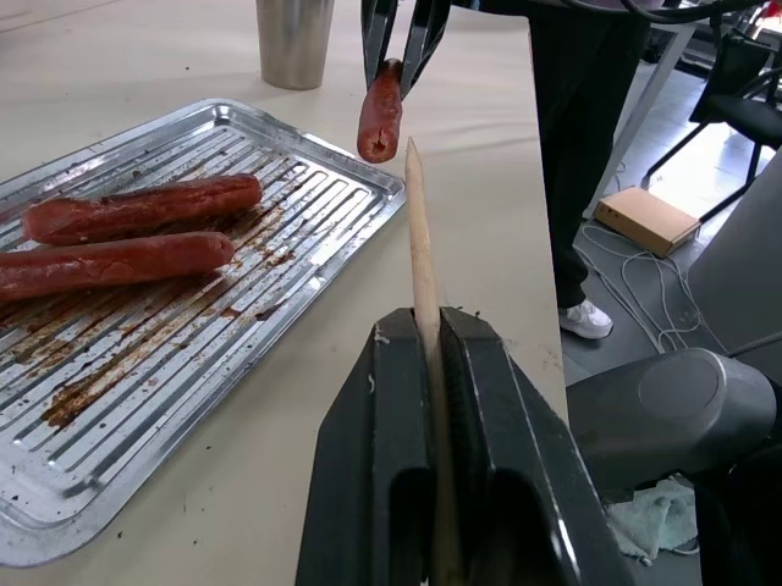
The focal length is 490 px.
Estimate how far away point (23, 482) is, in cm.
12.4
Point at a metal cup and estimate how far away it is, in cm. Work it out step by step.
Pixel: (295, 40)
Edge pixels: (259, 45), (326, 45)
Span in pixels = 326 - 259 = 67 px
Real span ≈ 5.0 cm
Depth = focal length × real span / span in pixels = 490 × 5.0 / 67 = 36.6 cm
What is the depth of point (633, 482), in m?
0.371
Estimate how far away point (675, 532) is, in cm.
100.3
